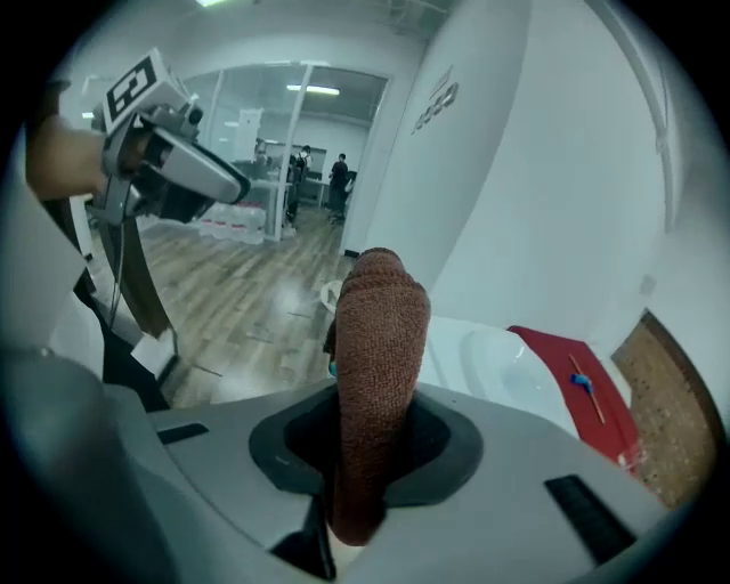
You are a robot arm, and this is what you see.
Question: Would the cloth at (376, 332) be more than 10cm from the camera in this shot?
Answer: no

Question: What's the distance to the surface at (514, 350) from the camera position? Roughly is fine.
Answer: It's 19cm away.

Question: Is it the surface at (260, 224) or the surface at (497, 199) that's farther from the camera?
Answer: Probably the surface at (260, 224).

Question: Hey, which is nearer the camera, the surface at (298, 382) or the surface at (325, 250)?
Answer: It's the surface at (298, 382).

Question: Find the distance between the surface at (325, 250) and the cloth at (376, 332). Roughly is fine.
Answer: About 246cm, straight-line.

